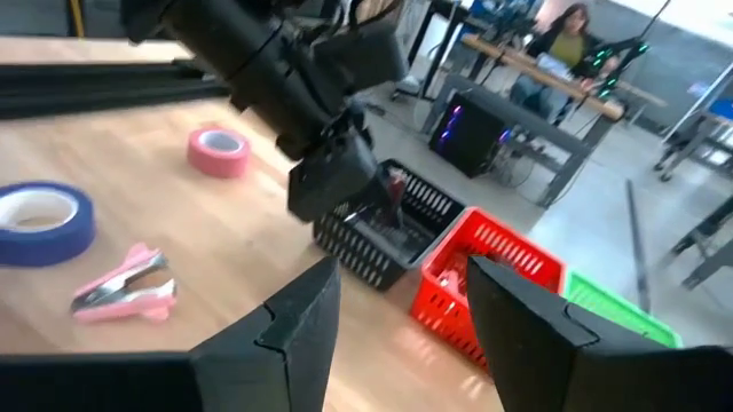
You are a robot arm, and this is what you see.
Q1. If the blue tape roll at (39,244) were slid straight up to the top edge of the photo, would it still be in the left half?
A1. yes

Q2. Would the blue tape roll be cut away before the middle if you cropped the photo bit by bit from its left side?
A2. yes

